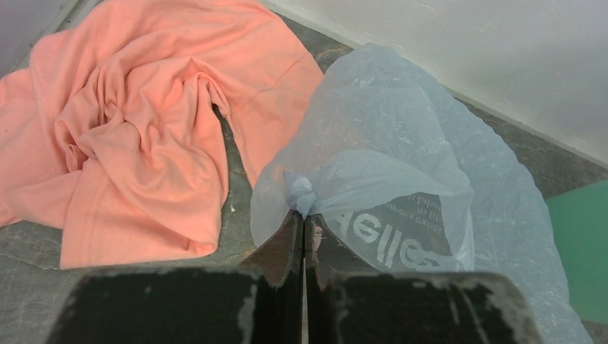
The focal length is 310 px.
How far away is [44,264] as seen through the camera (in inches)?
11.93

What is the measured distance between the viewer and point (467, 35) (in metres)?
0.49

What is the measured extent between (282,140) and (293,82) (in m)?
0.10

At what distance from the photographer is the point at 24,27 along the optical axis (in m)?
0.38

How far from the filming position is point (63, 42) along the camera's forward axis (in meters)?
0.35

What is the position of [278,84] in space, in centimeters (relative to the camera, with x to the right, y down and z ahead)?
(-4.4, -12.8, 44.5)

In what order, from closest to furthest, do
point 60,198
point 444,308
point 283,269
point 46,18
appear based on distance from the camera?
point 444,308 < point 283,269 < point 60,198 < point 46,18

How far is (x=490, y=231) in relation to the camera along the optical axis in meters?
0.32

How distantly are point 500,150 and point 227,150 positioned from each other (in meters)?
0.35

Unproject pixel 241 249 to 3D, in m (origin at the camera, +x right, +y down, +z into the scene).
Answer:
(-0.080, 0.091, 0.368)

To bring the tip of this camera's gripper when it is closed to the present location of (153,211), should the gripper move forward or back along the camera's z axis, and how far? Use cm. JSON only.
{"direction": "forward", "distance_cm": 16.5}

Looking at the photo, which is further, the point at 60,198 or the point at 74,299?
the point at 60,198

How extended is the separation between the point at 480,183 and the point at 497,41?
0.28 metres

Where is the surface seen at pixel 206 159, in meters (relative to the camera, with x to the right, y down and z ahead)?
(-0.120, -0.016, 0.364)

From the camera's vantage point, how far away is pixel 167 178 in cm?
32.7

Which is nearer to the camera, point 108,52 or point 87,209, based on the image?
point 87,209

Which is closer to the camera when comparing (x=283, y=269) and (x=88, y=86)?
(x=283, y=269)

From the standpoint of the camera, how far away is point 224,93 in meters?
0.40

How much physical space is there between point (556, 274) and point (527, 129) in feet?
1.29

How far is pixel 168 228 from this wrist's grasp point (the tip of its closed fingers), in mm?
239

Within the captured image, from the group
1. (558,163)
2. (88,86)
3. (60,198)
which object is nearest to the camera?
(60,198)

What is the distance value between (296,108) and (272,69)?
0.07 m

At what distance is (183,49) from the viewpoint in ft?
1.32

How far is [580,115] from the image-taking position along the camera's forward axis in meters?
0.58

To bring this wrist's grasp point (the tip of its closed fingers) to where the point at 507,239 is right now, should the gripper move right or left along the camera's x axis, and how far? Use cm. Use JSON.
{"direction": "right", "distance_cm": 21.3}

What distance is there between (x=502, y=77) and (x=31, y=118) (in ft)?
2.26

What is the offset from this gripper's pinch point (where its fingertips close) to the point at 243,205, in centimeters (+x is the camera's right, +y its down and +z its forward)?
(-7.9, 2.2, 23.5)
